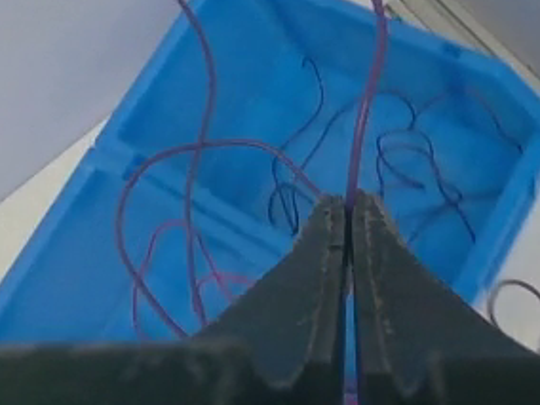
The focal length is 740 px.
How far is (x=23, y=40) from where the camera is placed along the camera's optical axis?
50.2 cm

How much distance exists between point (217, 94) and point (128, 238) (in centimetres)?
11.6

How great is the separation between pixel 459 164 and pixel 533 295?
9.8cm

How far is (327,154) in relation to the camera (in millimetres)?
529

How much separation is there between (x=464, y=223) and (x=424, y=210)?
0.029 m

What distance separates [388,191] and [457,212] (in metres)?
0.049

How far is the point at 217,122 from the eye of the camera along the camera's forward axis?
0.544 meters

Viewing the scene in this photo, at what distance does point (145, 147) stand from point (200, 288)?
111 millimetres

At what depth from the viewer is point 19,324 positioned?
18.71 inches

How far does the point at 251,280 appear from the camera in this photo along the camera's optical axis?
52.0 centimetres

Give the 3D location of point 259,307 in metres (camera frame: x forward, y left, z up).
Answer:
(0.092, 0.001, -0.012)

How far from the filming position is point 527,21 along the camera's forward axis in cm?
46.7

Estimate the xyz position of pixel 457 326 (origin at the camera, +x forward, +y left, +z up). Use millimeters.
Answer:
(83, -21, -14)

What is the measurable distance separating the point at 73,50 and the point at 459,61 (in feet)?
0.915

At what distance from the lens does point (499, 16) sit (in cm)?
50.9

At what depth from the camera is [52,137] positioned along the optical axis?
59.4 cm

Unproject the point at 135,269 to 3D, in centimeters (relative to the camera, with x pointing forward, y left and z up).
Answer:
(54.4, 9.3, -4.5)

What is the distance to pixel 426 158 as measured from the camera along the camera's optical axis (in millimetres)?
500
